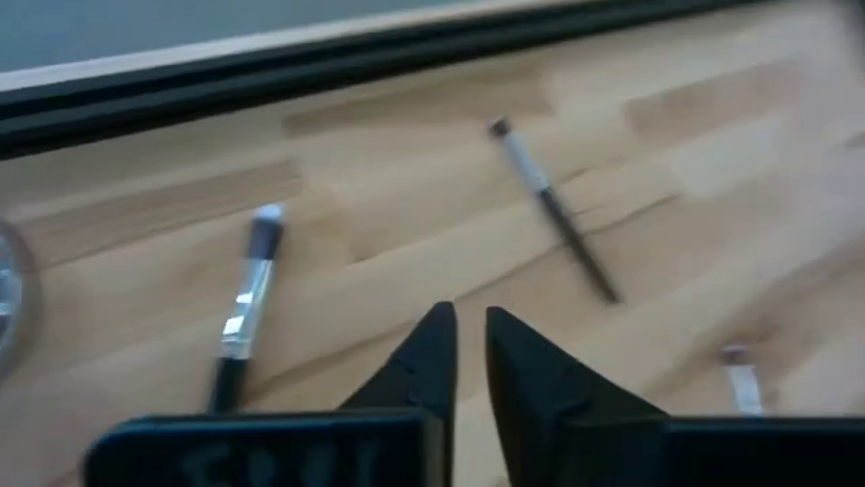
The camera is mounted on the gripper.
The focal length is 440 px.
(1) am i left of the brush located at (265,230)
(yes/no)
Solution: no
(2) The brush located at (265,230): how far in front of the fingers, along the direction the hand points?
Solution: ~0.109 m
